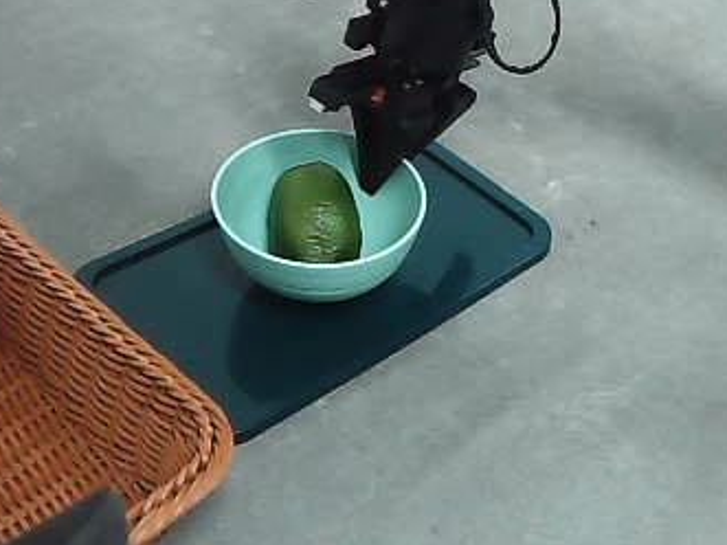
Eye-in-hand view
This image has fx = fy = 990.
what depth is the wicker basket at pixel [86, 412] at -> 496 mm
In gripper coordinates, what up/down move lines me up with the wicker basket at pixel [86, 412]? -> 168 mm down
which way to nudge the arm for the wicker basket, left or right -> left
